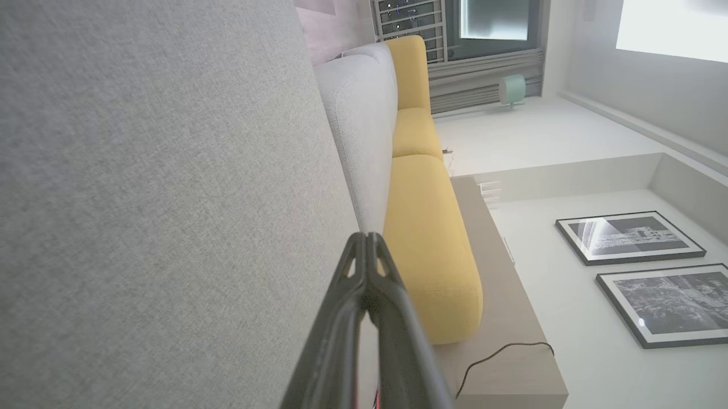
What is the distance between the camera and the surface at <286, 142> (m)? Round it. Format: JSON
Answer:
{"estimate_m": 0.28}
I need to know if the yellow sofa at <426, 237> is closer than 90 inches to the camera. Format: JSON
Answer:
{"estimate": true}
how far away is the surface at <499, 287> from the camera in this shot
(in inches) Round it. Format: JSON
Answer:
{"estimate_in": 46}
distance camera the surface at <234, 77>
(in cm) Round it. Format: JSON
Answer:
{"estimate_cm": 21}
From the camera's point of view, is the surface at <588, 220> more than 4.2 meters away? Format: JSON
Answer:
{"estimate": false}
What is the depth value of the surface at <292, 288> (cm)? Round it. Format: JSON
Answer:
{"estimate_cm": 26}
